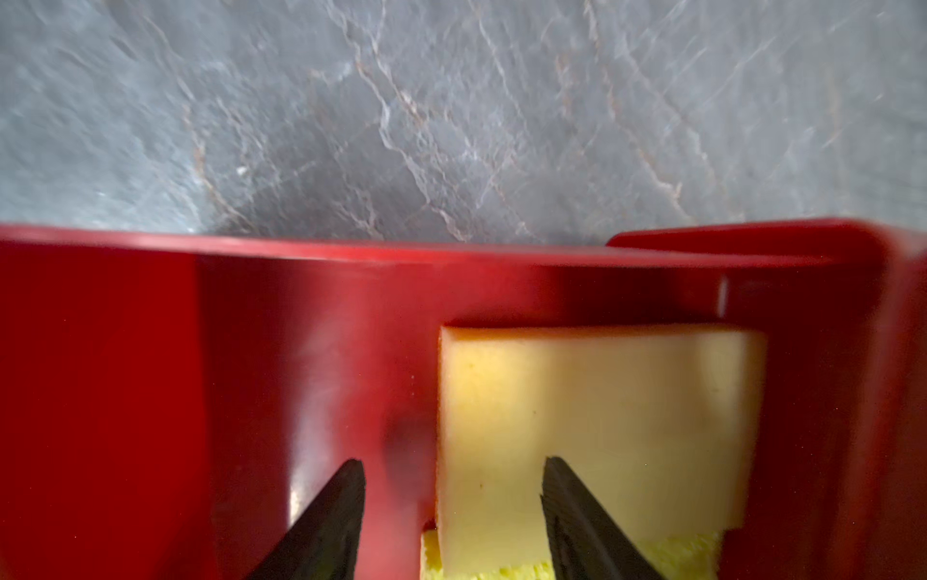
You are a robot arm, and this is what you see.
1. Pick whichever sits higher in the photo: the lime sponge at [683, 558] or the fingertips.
The fingertips.
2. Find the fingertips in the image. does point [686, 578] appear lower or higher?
Lower.
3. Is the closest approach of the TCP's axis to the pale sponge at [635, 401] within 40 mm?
No.
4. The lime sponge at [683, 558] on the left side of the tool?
No.
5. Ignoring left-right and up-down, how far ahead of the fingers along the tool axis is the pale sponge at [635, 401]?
Approximately 1.6 cm.
